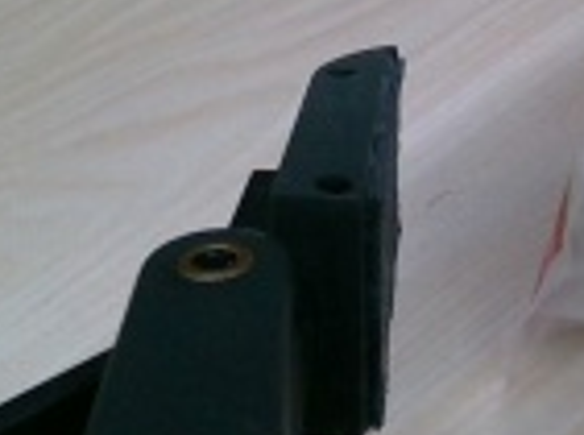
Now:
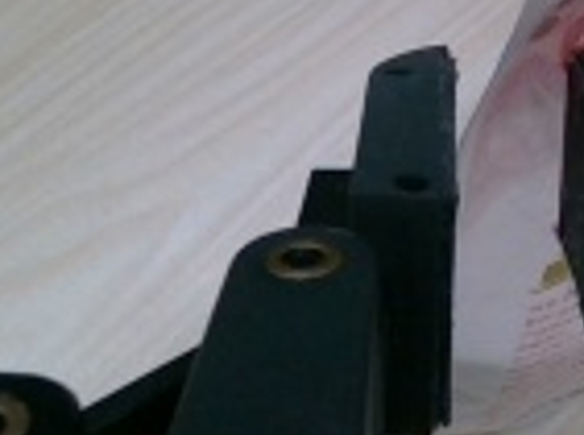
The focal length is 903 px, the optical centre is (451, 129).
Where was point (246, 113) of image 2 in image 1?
[369, 12]
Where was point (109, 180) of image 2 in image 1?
[230, 56]
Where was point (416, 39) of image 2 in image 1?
out of view
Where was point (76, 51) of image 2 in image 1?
out of view
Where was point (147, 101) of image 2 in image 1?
out of view
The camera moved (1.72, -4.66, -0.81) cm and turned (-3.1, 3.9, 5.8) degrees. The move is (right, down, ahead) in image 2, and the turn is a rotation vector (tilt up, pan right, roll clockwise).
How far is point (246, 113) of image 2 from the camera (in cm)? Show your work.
In image 1: (369, 12)
Lens distortion: small
Without the rotation = (369, 12) rotated by (3.1, -3.9, -5.8) degrees = (292, -27)
Shift in y = -27 − 113 = -140 px
Pixels from centre = -27 − 129 = -156 px
Depth = (focal length × move down − pixels from centre × move ahead) ÷ shift = (903 × (-4.66) − (-156) × (-0.81)) ÷ (-140) = (-4207.98 − 126.36) ÷ (-140) = -4334.34 ÷ (-140) = 31.0 cm
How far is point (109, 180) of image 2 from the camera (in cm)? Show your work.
In image 1: (230, 56)
Lens distortion: small
Without the rotation = (230, 56) rotated by (3.1, -3.9, -5.8) degrees = (153, 31)
Shift in y = 31 − 180 = -149 px
Pixels from centre = 31 − 129 = -98 px
Depth = (focal length × move down − pixels from centre × move ahead) ÷ shift = (903 × (-4.66) − (-98) × (-0.81)) ÷ (-149) = (-4207.98 − 79.38) ÷ (-149) = -4287.36 ÷ (-149) = 28.8 cm
